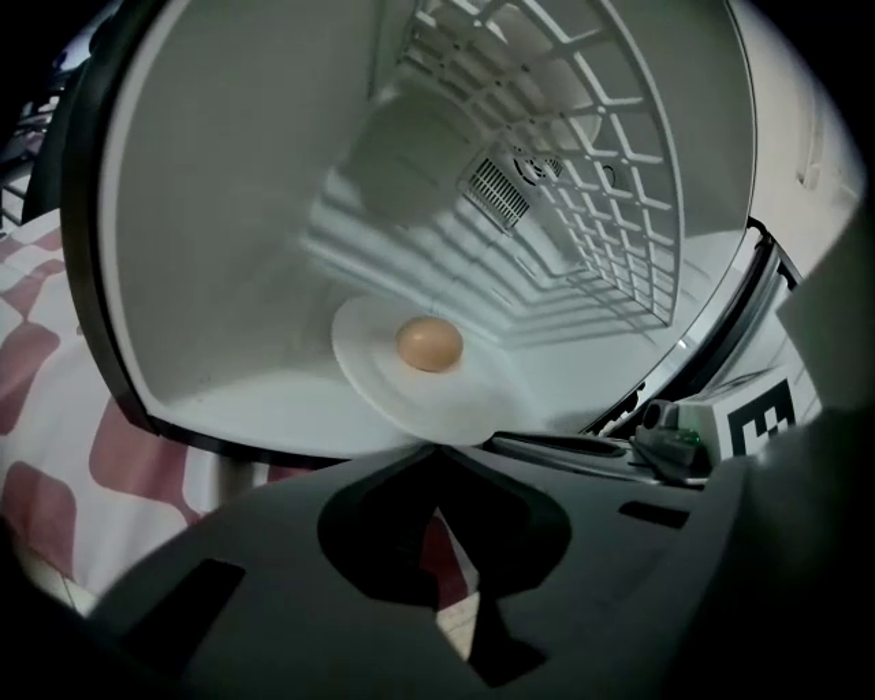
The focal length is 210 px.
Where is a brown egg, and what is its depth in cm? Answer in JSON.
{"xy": [429, 343], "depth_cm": 14.1}
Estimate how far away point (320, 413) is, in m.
0.09
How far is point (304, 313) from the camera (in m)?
0.12
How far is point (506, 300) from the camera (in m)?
0.32
